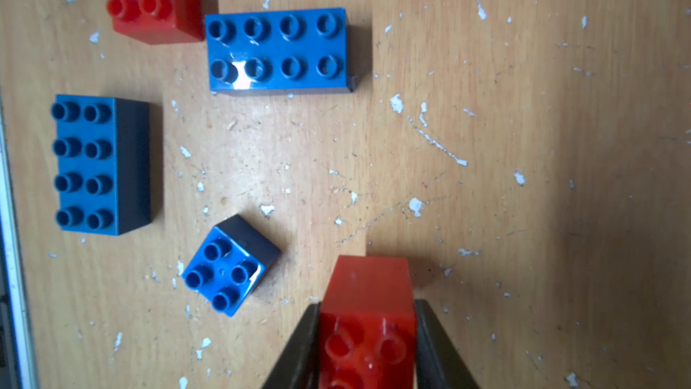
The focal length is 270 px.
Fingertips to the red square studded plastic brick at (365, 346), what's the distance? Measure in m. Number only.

0.011

